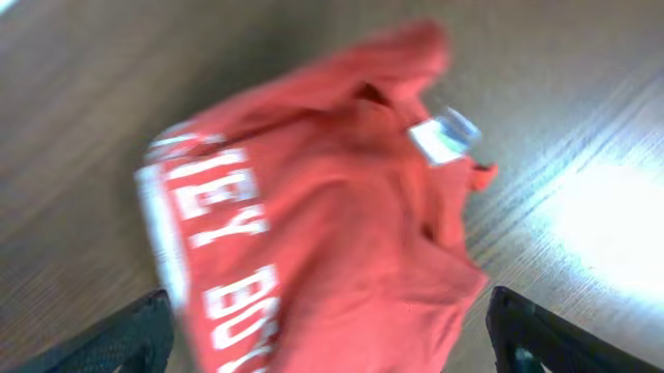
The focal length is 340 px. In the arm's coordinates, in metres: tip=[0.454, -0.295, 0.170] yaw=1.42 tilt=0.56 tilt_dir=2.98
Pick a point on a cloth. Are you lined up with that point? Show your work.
Cloth: at (322, 276)
Going straight down, the gripper lands at: (329, 259)
Gap right in the image ≈ -0.004 m
Gap up in the image ≈ -0.011 m
Image right, in the arm's axes = (cos(yaw), sin(yaw)) = (cos(1.42), sin(1.42)) = (0.150, 0.989)
Image up, in the arm's axes = (-sin(yaw), cos(yaw)) = (-0.989, 0.150)
Move = gap right * image right + gap up * image up = -0.004 * (0.150, 0.989) + (-0.011) * (-0.989, 0.150) = (0.010, -0.006) m
Goal = tip + move = (0.454, -0.295) + (0.010, -0.006) = (0.464, -0.301) m
Distance to move = sqrt(0.010^2 + (-0.006)^2) = 0.012 m
Lined up (within 0.02 m)? 0.012 < 0.02, so yes
